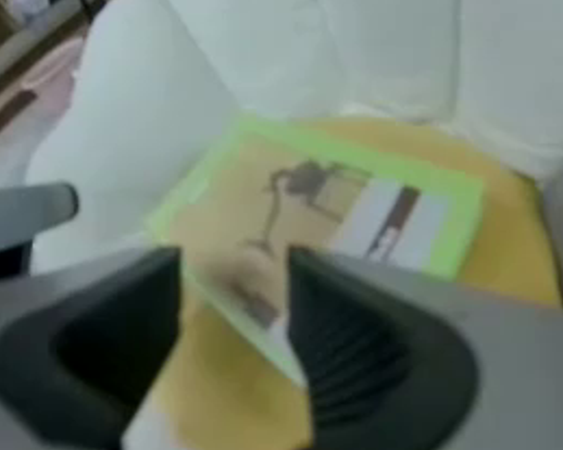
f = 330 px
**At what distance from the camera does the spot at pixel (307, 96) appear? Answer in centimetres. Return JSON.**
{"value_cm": 36.3}

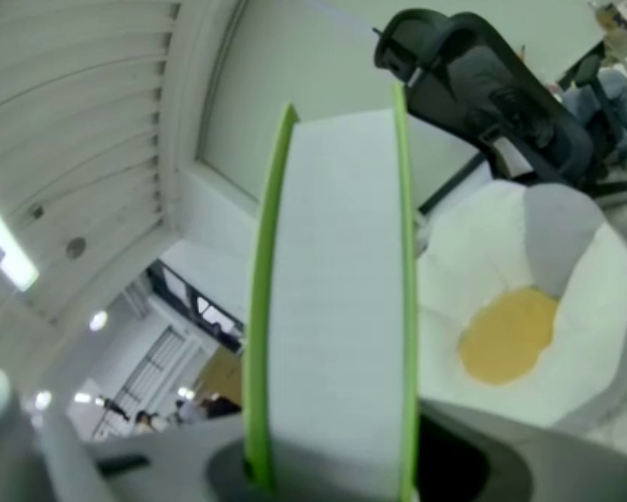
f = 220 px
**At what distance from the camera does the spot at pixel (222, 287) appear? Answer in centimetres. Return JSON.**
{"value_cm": 349.6}

